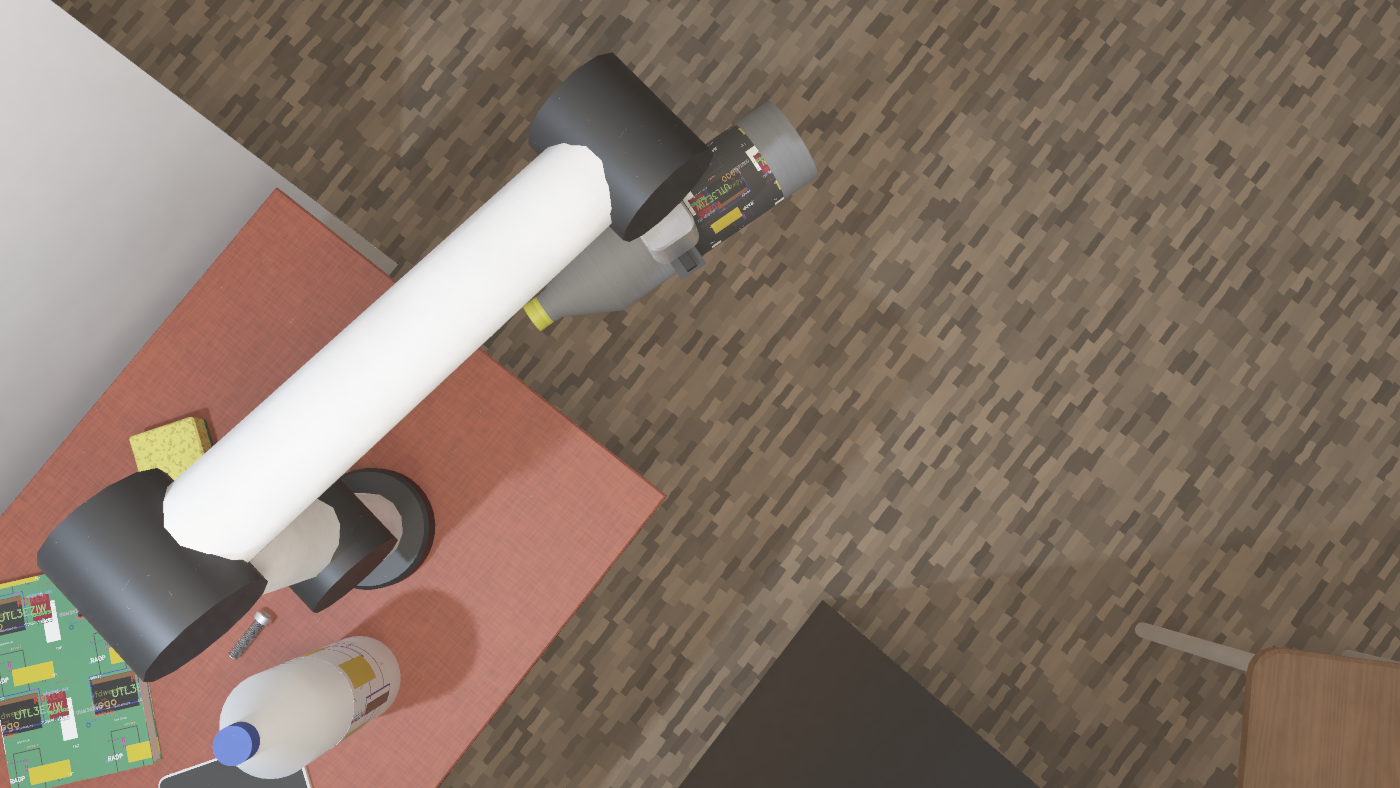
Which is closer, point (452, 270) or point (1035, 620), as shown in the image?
point (452, 270)

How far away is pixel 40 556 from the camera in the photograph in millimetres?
697

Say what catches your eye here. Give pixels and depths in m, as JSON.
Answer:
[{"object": "bolt", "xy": [251, 633], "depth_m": 1.147}]

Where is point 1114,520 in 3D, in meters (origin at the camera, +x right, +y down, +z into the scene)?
(0.772, 0.236, 2.068)

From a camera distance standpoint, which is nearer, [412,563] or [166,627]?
[166,627]

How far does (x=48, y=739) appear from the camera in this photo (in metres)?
1.132

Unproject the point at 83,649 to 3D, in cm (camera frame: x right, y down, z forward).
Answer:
(-63.3, 26.2, 114.0)

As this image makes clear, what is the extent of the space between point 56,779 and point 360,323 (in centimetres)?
71.4

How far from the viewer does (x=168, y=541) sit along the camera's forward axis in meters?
0.701

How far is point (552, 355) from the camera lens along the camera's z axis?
2099 mm

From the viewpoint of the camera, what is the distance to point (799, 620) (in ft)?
6.734

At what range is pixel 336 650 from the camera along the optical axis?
105.8cm

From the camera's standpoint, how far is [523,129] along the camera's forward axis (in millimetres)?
2139

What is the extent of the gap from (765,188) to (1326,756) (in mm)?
1211

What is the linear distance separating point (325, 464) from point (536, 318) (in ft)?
1.229

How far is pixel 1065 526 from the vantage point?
206.7 cm

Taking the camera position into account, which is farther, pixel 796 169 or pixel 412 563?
pixel 412 563

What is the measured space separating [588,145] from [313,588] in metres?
0.449
